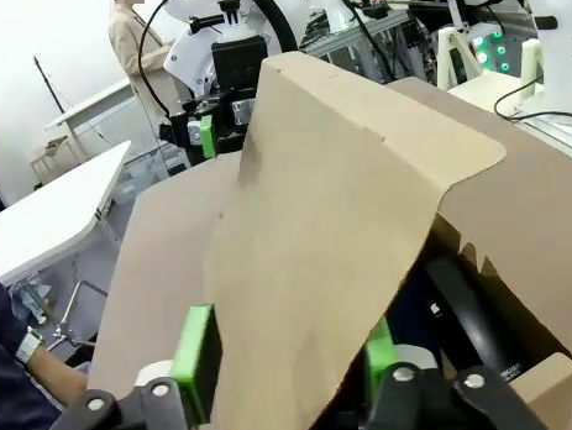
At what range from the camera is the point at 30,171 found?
386.2 centimetres

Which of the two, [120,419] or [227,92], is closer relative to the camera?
[120,419]

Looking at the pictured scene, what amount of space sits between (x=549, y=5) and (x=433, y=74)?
1.910 metres

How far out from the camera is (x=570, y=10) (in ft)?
1.933

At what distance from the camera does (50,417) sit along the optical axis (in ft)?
1.413

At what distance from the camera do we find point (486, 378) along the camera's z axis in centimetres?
9.6

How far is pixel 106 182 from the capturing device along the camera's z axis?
1.022 metres

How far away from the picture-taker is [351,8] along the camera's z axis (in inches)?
82.58

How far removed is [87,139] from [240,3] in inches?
151.77

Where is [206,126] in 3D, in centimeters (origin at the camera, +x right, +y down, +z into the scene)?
(-6.6, -7.3, 36.4)

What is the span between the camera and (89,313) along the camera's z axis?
220.7 centimetres

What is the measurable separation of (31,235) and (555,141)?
3.676 ft

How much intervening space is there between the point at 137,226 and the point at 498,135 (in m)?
0.568

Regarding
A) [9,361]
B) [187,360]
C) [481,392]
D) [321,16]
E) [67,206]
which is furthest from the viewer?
[321,16]

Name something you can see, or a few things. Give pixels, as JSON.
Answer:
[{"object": "stapler", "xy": [477, 328]}]

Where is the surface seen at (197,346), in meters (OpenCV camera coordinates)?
(-0.026, 0.038, 0.124)

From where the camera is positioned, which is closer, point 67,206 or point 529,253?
point 529,253

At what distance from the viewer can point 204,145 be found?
14.69 inches
